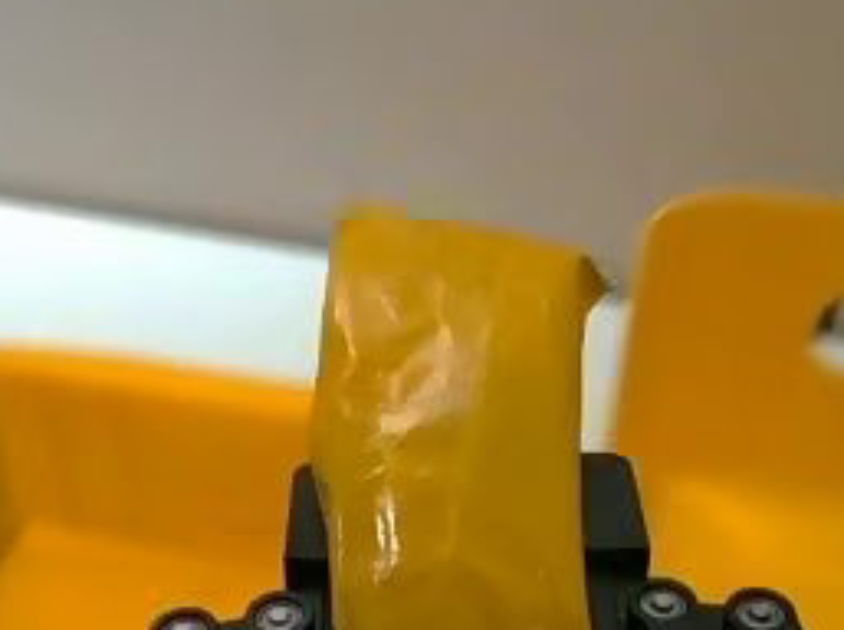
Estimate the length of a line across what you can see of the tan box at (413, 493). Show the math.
True size ≈ 3.1 cm
Endpoints: (316, 493), (579, 495)
Apparent size = √((579 − 316)² + (495 − 493)²) = 263 px
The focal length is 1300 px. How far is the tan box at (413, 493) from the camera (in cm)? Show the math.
Depth = focal length × true size ÷ apparent size = 1300 × 3.1 ÷ 263 = 15.3 cm
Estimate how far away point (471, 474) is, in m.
0.153
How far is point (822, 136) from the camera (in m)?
0.493
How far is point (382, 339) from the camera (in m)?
0.160
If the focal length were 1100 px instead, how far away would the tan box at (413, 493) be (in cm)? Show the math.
Depth = focal length × true size ÷ apparent size = 1100 × 3.1 ÷ 263 = 13.0 cm
